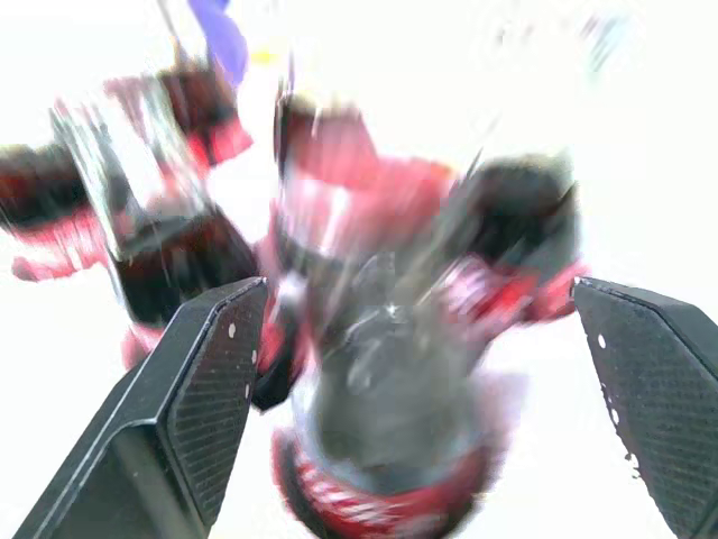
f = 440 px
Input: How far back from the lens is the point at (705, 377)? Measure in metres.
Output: Roughly 0.062 metres
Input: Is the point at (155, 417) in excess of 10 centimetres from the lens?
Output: No
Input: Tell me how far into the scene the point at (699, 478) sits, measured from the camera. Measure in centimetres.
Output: Roughly 6.4 centimetres
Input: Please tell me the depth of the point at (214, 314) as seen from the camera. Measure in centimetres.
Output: Roughly 7.5 centimetres
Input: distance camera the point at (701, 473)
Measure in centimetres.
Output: Roughly 6.4 centimetres
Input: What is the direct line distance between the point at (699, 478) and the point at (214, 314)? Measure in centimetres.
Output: Roughly 7.8 centimetres
